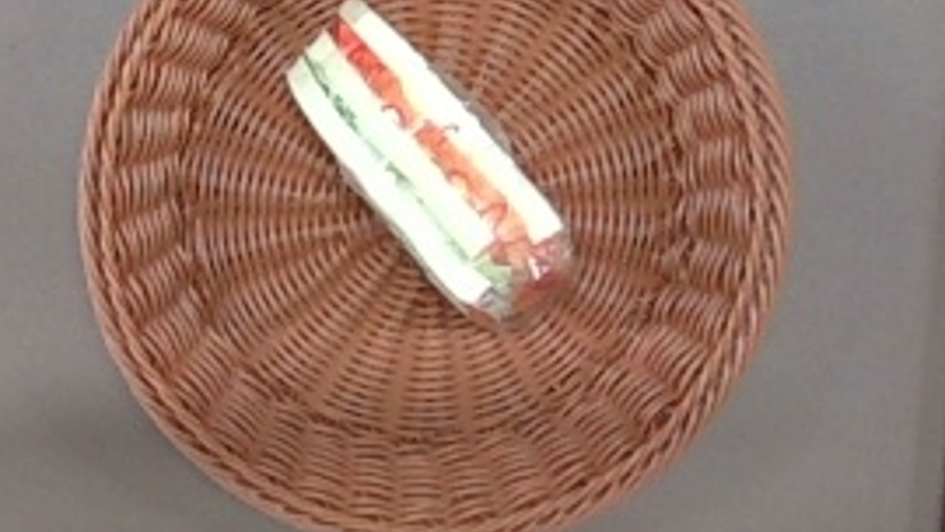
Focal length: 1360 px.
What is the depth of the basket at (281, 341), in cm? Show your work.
True size ≈ 29.1 cm
Opposite edges: (82, 196), (789, 196)
Apparent size = 789 − 82 = 707 px
Depth = focal length × true size / apparent size = 1360 × 29.1 / 707 = 56.0 cm
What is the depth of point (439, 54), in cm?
57.7
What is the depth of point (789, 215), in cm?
55.7
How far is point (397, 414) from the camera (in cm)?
62.3
